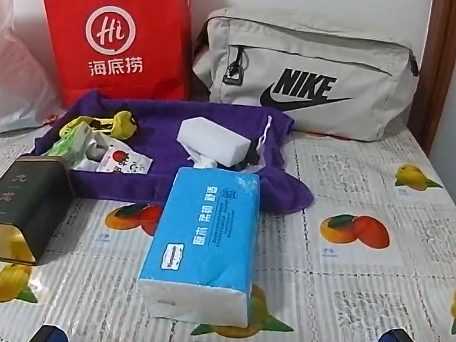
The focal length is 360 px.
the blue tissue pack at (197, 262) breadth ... 8.8 centimeters
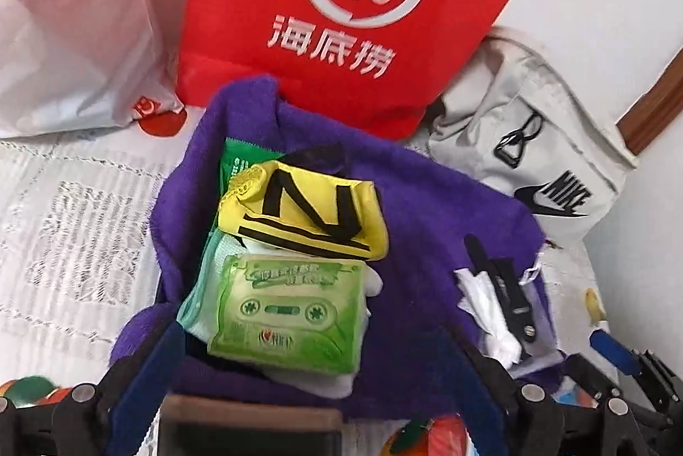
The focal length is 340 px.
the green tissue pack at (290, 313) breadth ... 5.3 centimeters
